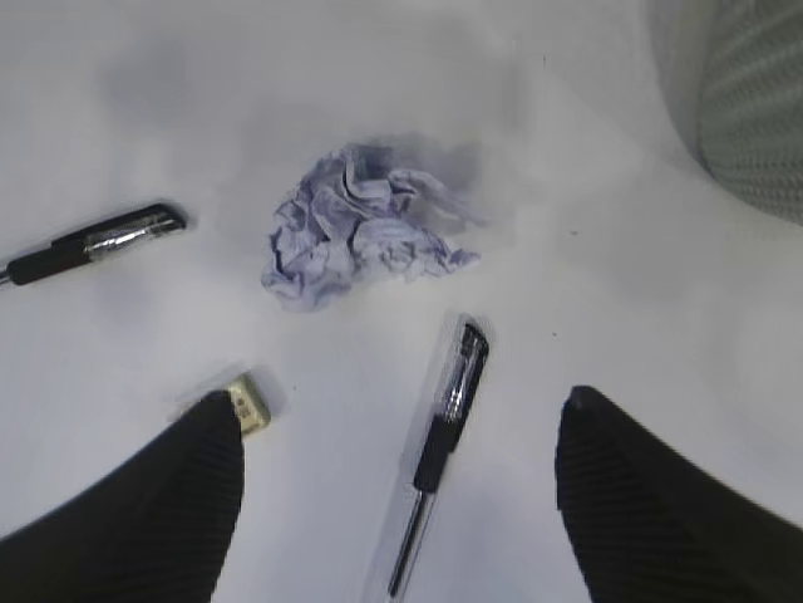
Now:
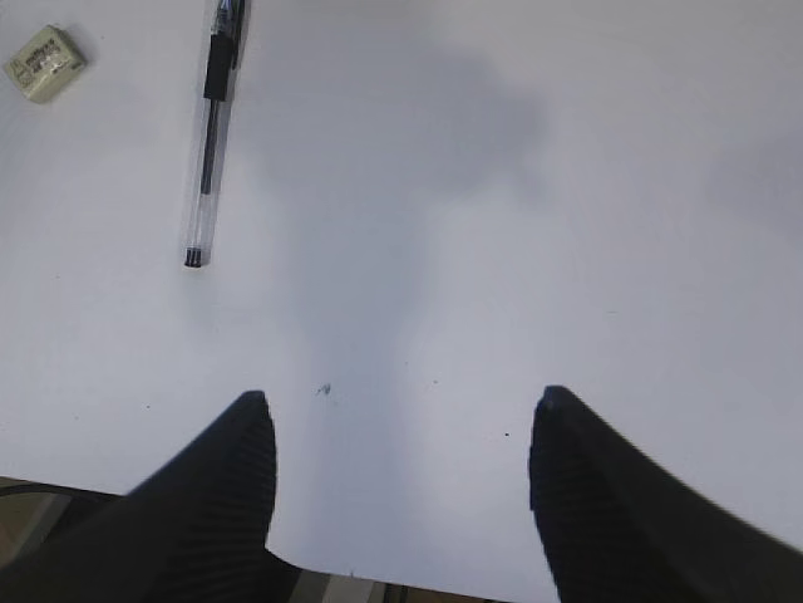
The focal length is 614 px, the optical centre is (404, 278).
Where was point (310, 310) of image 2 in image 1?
out of view
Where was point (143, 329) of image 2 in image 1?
out of view
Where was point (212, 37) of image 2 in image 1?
[438, 419]
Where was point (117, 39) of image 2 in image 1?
[314, 394]
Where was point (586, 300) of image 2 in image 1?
out of view
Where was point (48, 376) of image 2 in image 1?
out of view
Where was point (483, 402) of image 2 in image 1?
out of view
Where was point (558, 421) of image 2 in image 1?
on the gripper
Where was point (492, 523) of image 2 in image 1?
out of view
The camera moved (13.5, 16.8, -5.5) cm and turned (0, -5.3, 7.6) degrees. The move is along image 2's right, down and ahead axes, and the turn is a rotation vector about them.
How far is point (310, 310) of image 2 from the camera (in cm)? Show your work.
In image 1: out of view, so can't triangulate
Depth by eye ≈ 31.3 cm
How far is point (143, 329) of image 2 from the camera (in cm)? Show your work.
In image 1: out of view, so can't triangulate
Depth by eye ≈ 32.0 cm
